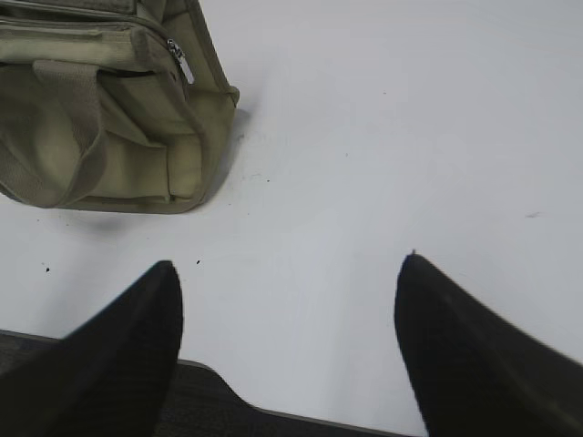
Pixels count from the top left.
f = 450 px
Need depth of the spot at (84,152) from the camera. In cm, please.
35.6 cm
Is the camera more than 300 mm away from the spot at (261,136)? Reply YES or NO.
YES
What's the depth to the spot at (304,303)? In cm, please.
35.9 cm
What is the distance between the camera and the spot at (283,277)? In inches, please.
14.8 in
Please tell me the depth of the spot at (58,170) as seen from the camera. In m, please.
0.386 m
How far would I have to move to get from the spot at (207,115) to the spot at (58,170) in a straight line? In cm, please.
14.1 cm
